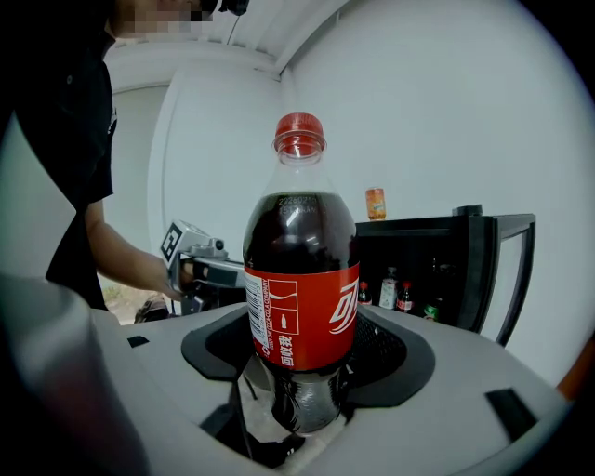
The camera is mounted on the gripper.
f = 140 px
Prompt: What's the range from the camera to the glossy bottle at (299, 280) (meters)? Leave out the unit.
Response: 0.055

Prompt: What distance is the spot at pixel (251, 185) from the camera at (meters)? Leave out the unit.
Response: 0.914

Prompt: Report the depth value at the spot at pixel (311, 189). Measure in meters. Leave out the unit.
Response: 0.067

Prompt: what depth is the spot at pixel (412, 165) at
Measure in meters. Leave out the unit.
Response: 0.455

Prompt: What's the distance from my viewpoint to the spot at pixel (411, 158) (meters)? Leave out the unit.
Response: 0.451

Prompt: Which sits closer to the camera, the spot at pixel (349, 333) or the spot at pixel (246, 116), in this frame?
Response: spot at pixel (349, 333)

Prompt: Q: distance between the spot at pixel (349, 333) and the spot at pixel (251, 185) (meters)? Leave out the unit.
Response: 1.008

